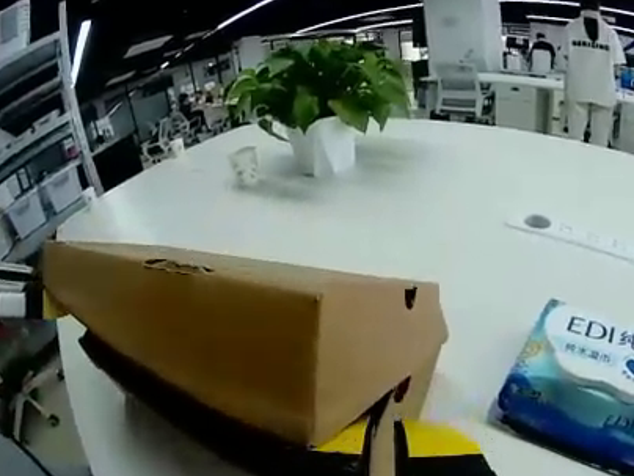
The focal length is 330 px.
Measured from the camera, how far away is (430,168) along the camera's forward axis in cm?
65.0

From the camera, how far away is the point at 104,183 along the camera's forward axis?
6.827ft

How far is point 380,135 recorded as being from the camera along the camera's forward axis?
3.180ft

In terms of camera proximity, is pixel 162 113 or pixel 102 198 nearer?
pixel 102 198

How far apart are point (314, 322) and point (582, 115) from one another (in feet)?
9.445

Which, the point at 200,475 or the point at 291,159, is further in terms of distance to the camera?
the point at 291,159

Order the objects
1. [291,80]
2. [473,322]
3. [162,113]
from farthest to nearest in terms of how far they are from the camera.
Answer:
[162,113] → [291,80] → [473,322]

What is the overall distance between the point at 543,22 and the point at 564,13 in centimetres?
48.7

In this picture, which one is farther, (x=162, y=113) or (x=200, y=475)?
(x=162, y=113)

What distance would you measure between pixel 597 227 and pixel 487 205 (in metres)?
0.181

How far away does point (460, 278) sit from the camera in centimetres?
33.9

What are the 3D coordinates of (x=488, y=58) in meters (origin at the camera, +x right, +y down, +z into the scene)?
(2.494, -2.892, 4.129)

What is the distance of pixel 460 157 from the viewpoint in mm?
681

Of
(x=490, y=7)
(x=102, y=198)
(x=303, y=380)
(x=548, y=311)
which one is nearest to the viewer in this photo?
(x=303, y=380)

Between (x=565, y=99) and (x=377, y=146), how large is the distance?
2.281 metres

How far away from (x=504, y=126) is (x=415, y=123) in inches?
86.11

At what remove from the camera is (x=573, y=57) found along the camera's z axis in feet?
5.450

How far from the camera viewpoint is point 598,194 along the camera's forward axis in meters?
0.436

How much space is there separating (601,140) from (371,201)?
2.605m

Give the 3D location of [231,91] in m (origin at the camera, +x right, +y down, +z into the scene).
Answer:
(-0.190, -0.304, 0.635)

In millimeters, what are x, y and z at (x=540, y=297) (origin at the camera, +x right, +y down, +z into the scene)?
(228, 59, 281)

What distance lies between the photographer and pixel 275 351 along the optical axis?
0.267ft

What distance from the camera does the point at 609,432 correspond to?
4.69 inches
